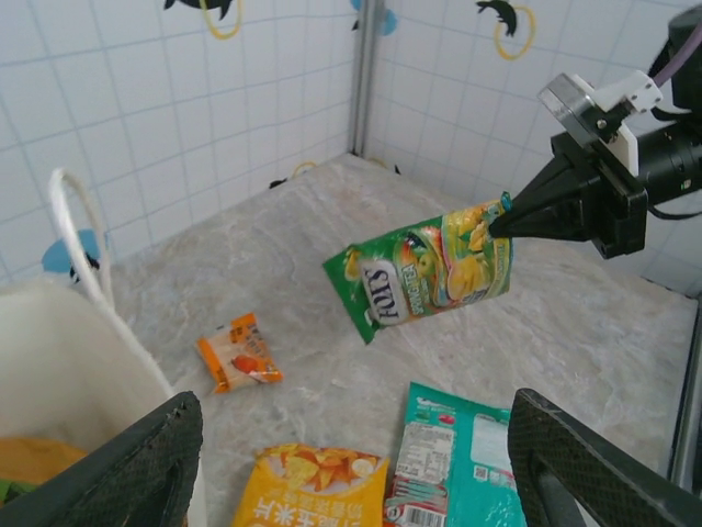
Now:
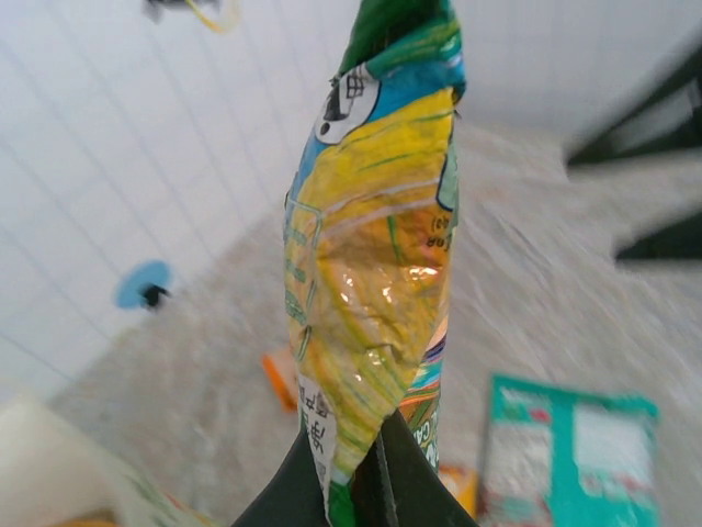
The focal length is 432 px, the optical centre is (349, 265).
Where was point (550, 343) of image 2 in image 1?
[457, 367]
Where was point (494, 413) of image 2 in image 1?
[408, 414]
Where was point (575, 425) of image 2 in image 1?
[473, 429]
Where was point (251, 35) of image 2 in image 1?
[246, 53]
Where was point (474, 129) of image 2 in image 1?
[412, 185]
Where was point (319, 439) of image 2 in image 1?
moved
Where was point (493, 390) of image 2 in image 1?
[409, 396]
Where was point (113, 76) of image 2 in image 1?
[115, 45]
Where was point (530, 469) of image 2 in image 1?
[434, 459]
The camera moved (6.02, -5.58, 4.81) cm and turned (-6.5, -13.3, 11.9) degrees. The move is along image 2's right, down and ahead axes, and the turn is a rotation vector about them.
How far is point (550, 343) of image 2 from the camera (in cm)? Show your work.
In image 1: (457, 367)
Lens distortion: small
With the camera's turn undone = (457, 367) rotated by (6.5, 13.3, -11.9) degrees = (584, 287)
Parallax in y = 287 - 343 = -56 px
Pixels from centre = 287 - 265 = 22 px
Depth = (focal length · move down - pixels from centre · move ahead) / parallax = (432 · (-5.58) - 22 · 4.81) / (-56) = (-2410.56 - 105.82) / (-56) = -2516.38 / (-56) = 44.9 cm
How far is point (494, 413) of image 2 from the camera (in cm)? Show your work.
In image 1: (408, 414)
Lens distortion: small
With the camera's turn undone = (408, 414) rotated by (6.5, 13.3, -11.9) degrees = (538, 343)
Parallax in y = 343 - 413 = -70 px
Pixels from centre = 343 - 265 = 78 px
Depth = (focal length · move down - pixels from centre · move ahead) / parallax = (432 · (-5.58) - 78 · 4.81) / (-70) = (-2410.56 - 375.18) / (-70) = -2785.74 / (-70) = 39.8 cm
